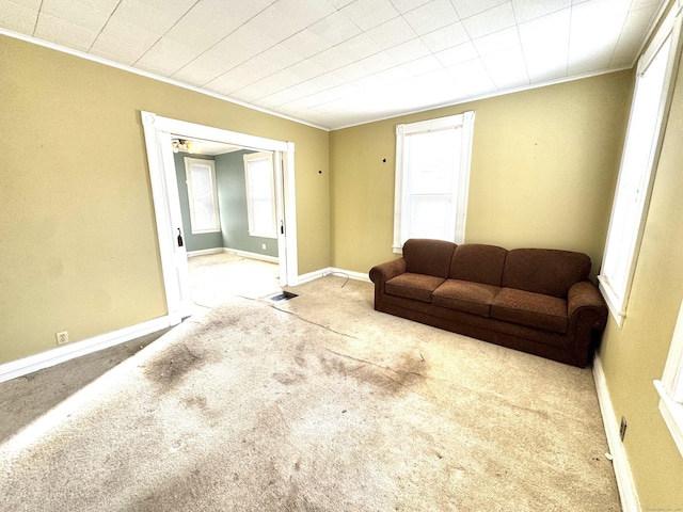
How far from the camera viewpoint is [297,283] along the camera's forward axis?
4496mm

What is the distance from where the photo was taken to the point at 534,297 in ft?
8.61

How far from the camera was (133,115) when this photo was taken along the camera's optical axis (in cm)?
257

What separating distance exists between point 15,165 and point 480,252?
4322 mm

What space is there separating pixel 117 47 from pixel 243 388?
9.40ft

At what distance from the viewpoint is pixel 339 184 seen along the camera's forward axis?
470 centimetres

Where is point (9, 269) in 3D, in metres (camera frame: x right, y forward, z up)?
(-2.57, 2.10, -0.10)

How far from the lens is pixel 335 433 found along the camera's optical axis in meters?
1.62

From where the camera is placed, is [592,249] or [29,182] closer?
[29,182]

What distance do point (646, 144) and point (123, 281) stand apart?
14.8ft

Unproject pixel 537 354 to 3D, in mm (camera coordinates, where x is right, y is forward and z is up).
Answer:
(1731, 2396, -872)

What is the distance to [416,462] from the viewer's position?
4.70ft

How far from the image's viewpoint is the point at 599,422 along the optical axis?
5.48 feet

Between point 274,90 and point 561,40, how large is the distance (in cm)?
261

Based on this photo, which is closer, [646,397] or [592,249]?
[646,397]

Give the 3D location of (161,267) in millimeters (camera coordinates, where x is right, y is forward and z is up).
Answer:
(-1918, 2893, -120)

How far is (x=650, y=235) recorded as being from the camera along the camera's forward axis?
147cm

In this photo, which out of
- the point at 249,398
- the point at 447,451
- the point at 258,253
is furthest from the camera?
the point at 258,253

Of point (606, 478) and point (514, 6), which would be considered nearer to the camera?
point (606, 478)

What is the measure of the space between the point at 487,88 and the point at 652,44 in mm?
1293

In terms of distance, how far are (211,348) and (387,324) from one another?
182 centimetres

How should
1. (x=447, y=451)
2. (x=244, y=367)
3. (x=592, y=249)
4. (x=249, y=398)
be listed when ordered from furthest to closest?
1. (x=592, y=249)
2. (x=244, y=367)
3. (x=249, y=398)
4. (x=447, y=451)

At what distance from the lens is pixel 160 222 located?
9.23ft
